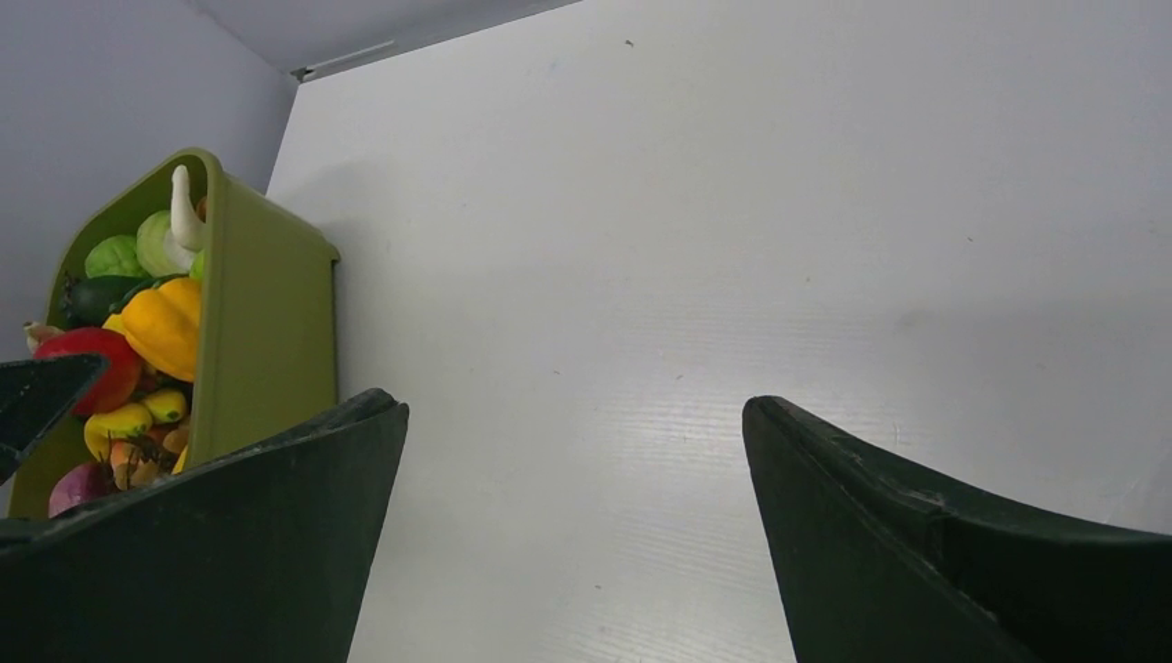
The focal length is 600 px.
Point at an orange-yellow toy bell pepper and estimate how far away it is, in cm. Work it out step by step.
Pixel: (161, 314)
Opposite edges: (161, 285), (161, 370)
Span in pixels = 370 - 285 = 85 px
True span ≈ 7.4 cm
Distance = focal length × true span / span in pixels = 600 × 7.4 / 85 = 52.2 cm
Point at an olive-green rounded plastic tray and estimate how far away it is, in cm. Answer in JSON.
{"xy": [266, 369], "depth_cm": 52.3}
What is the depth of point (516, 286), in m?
0.552
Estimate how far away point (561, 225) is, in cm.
54.8
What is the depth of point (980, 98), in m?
0.406
